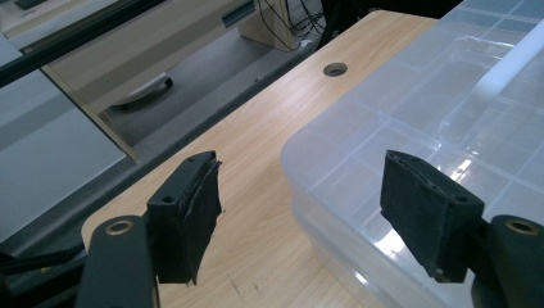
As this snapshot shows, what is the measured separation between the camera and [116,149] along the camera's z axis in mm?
1402

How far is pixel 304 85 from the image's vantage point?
56.6 cm

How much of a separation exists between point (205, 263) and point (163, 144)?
1.284m

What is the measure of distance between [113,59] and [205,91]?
0.606 metres

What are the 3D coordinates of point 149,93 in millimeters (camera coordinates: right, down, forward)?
(-824, -409, 1861)

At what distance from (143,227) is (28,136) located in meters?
1.450

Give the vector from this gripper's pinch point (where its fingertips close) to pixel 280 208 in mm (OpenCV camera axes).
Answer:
(2, 70, 281)

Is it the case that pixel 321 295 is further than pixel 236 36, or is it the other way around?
pixel 236 36

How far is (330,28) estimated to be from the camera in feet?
4.822

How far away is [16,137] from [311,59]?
4.032 ft

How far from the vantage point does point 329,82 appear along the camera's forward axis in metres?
0.552

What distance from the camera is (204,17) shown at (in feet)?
4.641

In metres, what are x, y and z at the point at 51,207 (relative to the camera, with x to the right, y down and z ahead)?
(-1.055, 0.255, 1.321)

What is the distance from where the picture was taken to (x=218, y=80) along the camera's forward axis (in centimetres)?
182.0

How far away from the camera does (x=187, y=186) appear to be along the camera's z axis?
76mm

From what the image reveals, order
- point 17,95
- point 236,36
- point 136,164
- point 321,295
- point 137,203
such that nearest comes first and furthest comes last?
1. point 321,295
2. point 137,203
3. point 17,95
4. point 136,164
5. point 236,36

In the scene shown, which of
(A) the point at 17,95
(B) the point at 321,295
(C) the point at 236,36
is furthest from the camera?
(C) the point at 236,36

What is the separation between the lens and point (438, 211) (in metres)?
0.073

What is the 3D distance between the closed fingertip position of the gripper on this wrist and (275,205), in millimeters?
293

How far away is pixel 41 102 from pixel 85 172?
386mm

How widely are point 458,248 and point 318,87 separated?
0.503 m

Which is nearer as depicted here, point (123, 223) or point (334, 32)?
point (123, 223)

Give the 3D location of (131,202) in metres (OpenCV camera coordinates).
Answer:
(-0.240, 0.082, 0.474)

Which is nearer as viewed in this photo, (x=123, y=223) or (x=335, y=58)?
(x=123, y=223)

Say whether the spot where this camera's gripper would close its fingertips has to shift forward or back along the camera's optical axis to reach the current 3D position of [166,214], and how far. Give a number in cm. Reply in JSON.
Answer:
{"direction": "back", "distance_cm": 4.6}

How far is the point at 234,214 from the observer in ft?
1.335

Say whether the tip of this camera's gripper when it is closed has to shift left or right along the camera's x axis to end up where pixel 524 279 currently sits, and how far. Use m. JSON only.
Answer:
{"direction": "right", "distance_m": 0.036}
